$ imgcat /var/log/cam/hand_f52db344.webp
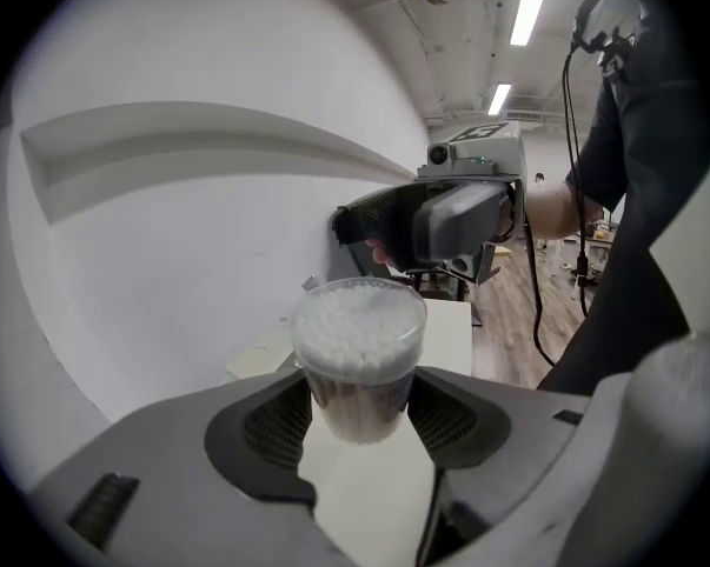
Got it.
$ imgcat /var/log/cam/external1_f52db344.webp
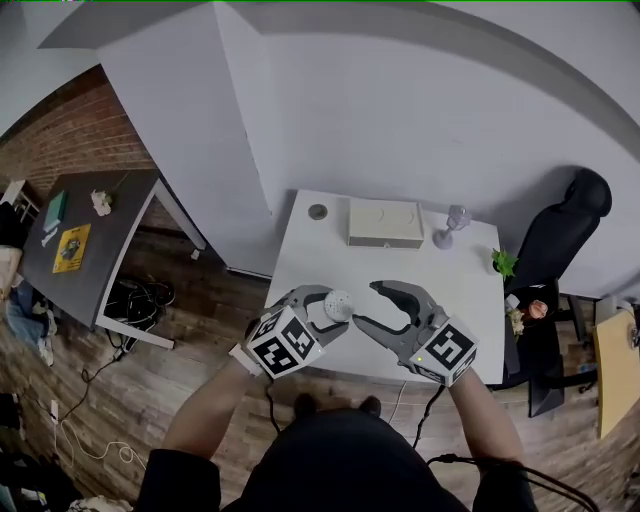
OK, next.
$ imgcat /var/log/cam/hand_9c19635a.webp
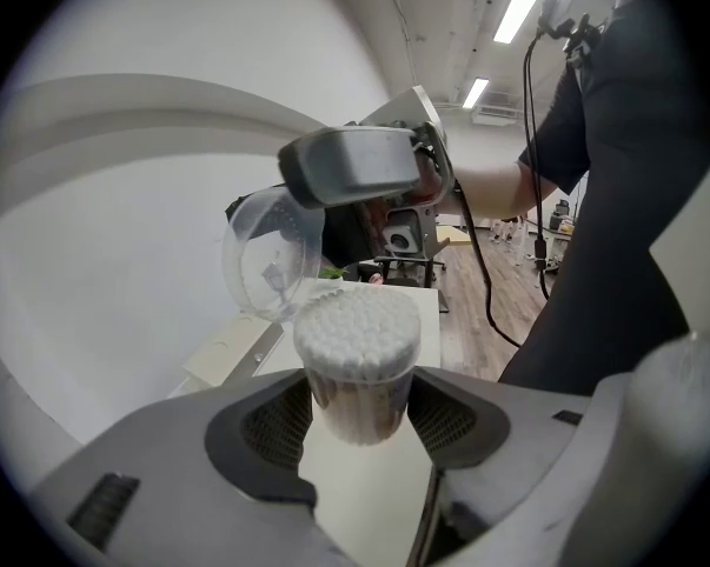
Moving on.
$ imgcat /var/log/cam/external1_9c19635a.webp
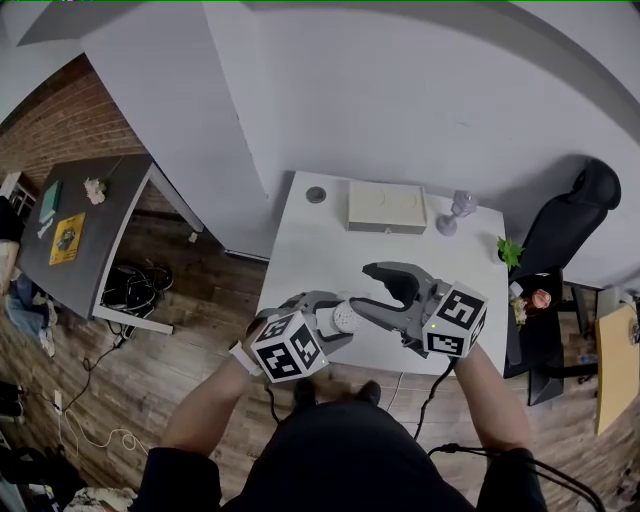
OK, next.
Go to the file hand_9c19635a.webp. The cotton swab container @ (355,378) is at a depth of 2.2 inches.
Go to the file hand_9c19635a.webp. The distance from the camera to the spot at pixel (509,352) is 45.1 inches.
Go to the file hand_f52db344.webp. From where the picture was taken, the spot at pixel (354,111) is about 29.7 inches away.
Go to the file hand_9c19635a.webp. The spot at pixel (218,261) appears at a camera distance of 20.5 inches.
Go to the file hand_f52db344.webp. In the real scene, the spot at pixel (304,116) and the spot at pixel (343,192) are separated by 21.6 inches, point to point.
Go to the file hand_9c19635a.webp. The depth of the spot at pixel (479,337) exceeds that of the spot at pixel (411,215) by 47.5 inches.
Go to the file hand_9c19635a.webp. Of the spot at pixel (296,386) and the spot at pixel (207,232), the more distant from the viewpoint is the spot at pixel (207,232).
